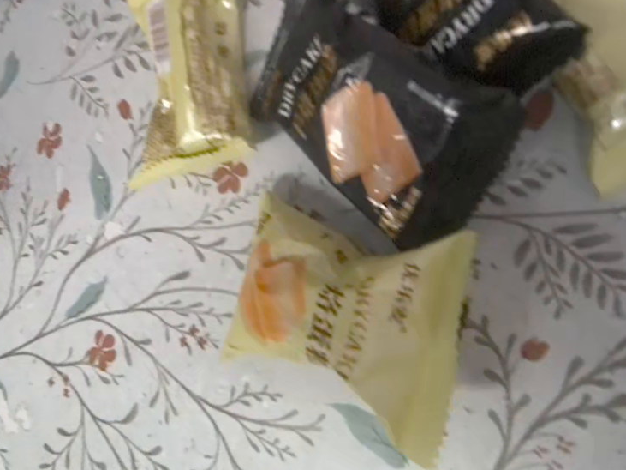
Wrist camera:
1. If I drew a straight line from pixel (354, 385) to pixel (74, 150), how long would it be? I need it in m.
Close to 0.17 m.
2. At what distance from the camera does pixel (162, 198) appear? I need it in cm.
22 cm or so.
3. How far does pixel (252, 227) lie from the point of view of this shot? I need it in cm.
21 cm or so.
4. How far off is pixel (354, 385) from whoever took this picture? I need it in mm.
Looks like 149 mm.
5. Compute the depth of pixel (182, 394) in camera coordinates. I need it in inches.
Looks like 8 in.
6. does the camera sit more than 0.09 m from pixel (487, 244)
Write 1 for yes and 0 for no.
1
